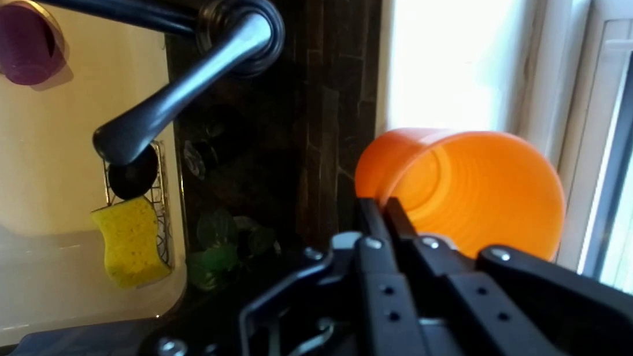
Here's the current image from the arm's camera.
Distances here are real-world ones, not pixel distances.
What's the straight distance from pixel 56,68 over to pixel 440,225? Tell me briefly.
roughly 24.2 inches
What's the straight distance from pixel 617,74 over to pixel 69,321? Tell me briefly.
roughly 23.8 inches
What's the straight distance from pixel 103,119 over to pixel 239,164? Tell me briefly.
roughly 11.1 inches
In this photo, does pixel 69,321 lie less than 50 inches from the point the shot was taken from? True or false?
True
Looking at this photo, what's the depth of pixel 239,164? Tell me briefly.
Maybe 20.0 inches.
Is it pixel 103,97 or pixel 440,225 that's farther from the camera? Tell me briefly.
Farther: pixel 103,97
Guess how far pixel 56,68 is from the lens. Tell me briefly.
I'd say 23.8 inches.
